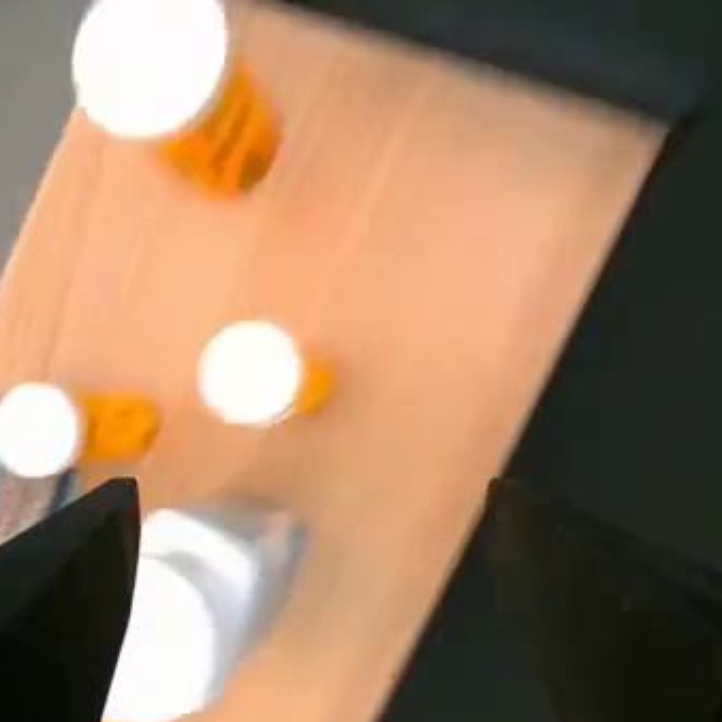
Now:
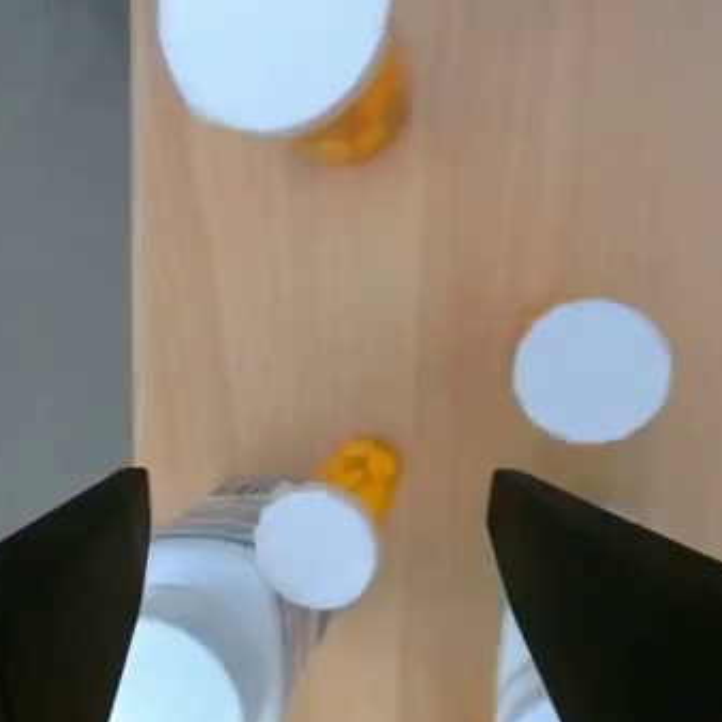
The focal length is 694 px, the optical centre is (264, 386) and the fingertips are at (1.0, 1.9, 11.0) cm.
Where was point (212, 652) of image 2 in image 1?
out of view
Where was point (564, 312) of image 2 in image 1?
[244, 327]
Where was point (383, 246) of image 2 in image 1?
[208, 268]
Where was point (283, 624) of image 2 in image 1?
out of view
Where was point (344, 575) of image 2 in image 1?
[44, 453]
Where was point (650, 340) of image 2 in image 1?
[288, 361]
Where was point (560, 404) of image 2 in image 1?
[224, 392]
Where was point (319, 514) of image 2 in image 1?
[46, 404]
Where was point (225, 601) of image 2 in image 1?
out of view
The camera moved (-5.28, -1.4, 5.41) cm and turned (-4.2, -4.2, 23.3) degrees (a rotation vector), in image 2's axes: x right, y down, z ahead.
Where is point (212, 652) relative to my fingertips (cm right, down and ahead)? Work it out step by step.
In image 1: out of view, so can't triangulate
Depth ≈ 13.3 cm
Right of the camera = (x − centre x) × depth ÷ focal length = (212 − 264) × 13.3 ÷ 694 = -1.0 cm
Down from the camera = (y − centre y) × depth ÷ focal length = (652 − 386) × 13.3 ÷ 694 = 5.1 cm
Offset = (right, down, depth) − fingertips = (-1.0, 5.1, 13.3) − (1.0, 1.9, 11.0) = (-2.0, 3.2, 2.3) cm
Would closing now pinch that exact spot? no
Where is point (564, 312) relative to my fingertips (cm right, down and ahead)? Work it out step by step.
In image 1: (244, 327)
Lens distortion: small
Corrected for the turn = (244, 327) rotated by (4.2, 4.2, -23.3) degrees = (261, 279)
Disparity in x = 261 − 564 = -303 px
Pixels from centre = 261 − 264 = -3 px
Depth = (focal length × move right − pixels from centre × move ahead) ÷ disparity = (694 × (-5.28) − (-3) × 5.41) ÷ (-303) = (-3664.32 − (-16.23)) ÷ (-303) = -3648.09 ÷ (-303) = 12.0 cm
Right of the camera = (x − centre x) × depth ÷ focal length = (564 − 264) × 12.0 ÷ 694 = 5.2 cm
Down from the camera = (y − centre y) × depth ÷ focal length = (312 − 386) × 12.0 ÷ 694 = -1.3 cm
Offset = (right, down, depth) − fingertips = (5.2, -1.3, 12.0) − (1.0, 1.9, 11.0) = (4.2, -3.2, 1.0) cm
Would closing now pinch that exact spot? no
